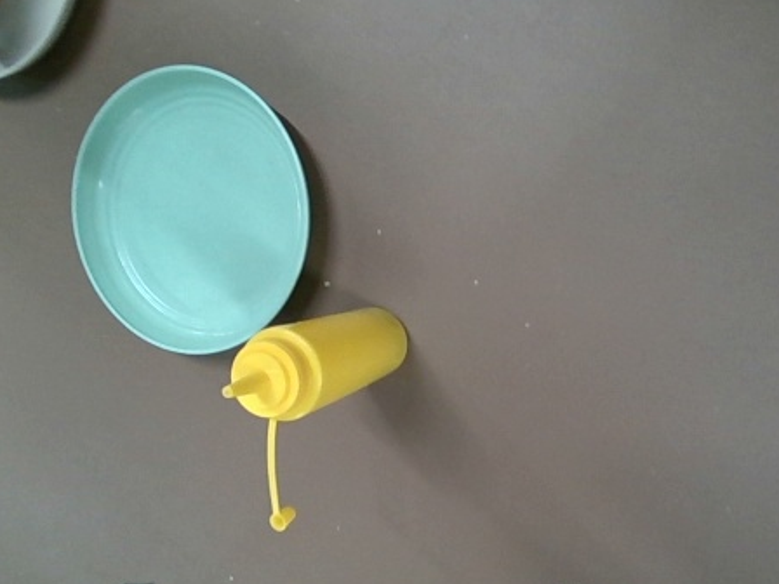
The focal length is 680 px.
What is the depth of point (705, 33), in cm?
37.0
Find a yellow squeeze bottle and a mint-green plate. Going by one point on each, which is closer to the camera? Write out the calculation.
Yellow squeeze bottle: pixel (301, 365), depth ≈ 33.6 cm
Mint-green plate: pixel (188, 186), depth ≈ 48.9 cm
Depths: 33.6 < 48.9
Answer: yellow squeeze bottle
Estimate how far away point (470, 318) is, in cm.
44.1
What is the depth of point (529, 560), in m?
0.452
